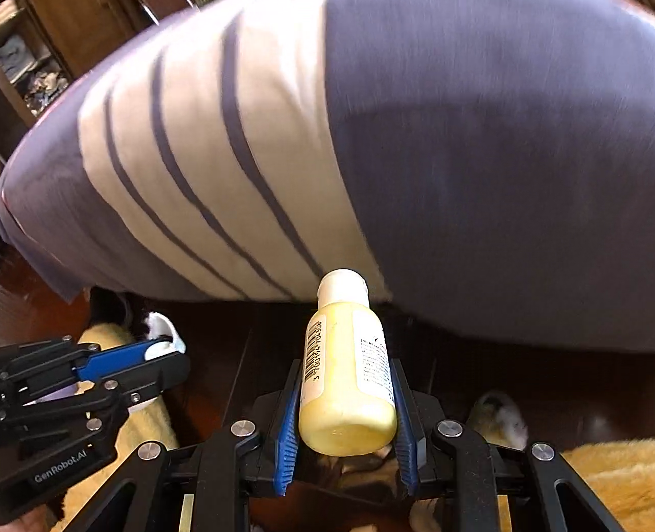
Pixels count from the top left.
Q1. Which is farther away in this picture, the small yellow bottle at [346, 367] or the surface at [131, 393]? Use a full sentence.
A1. In this photo, of the small yellow bottle at [346, 367] and the surface at [131, 393], the more distant one is the surface at [131, 393].

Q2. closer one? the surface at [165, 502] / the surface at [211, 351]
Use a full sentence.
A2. In the comparison between the surface at [165, 502] and the surface at [211, 351], the closer to the camera is the surface at [165, 502].

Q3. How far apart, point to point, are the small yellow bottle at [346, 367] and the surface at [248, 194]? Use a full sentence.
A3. Between the small yellow bottle at [346, 367] and the surface at [248, 194], the distance is 11.2cm.

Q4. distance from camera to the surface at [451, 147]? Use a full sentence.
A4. The camera depth at the surface at [451, 147] is 10.9cm.

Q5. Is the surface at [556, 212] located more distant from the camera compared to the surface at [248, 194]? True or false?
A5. False

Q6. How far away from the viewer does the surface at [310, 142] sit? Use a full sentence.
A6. The surface at [310, 142] sits 12.8cm from the camera.

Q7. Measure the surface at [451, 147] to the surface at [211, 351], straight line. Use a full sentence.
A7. From the surface at [451, 147] to the surface at [211, 351] it is 56.8cm.

